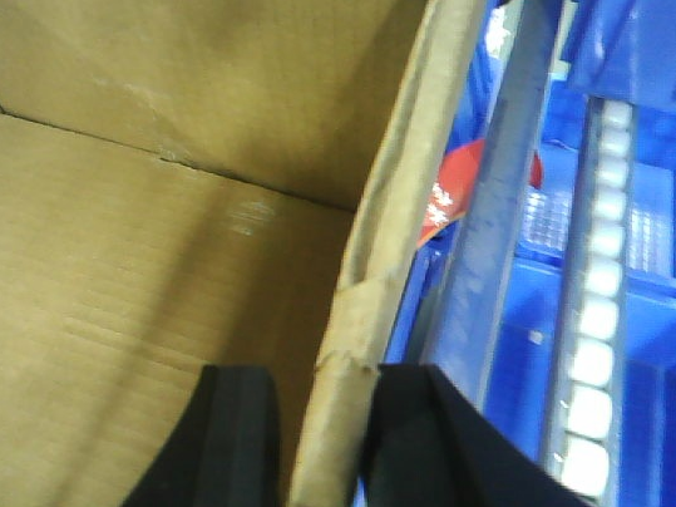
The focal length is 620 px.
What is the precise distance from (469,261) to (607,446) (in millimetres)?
131

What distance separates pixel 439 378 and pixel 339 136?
0.684ft

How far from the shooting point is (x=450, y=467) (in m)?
0.084

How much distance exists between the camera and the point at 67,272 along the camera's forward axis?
32.6cm

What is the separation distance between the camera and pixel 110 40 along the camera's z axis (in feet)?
0.963

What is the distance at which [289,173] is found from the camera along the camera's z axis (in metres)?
0.337

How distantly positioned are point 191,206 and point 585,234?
0.294 metres

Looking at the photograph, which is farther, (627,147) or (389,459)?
(627,147)

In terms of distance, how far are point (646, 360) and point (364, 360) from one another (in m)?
0.925

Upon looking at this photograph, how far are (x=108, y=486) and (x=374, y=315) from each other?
0.208 meters

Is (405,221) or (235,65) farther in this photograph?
(235,65)

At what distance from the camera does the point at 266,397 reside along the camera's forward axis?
0.322 feet

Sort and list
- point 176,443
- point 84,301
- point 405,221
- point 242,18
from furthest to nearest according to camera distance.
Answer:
point 84,301
point 242,18
point 405,221
point 176,443

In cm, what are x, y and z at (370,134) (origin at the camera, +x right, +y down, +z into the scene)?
(1.5, -5.7, 29.5)

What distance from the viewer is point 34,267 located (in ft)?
1.075

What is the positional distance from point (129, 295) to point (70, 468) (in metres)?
0.087

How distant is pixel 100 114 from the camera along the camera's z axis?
1.148ft

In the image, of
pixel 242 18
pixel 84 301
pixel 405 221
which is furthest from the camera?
pixel 84 301

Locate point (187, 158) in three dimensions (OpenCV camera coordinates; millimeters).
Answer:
(-88, -55, 357)

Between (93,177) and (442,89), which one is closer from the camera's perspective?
(442,89)

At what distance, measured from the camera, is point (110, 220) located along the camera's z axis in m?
0.345

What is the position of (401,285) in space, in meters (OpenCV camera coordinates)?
(0.013, 0.006, 0.123)

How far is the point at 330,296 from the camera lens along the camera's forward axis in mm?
328
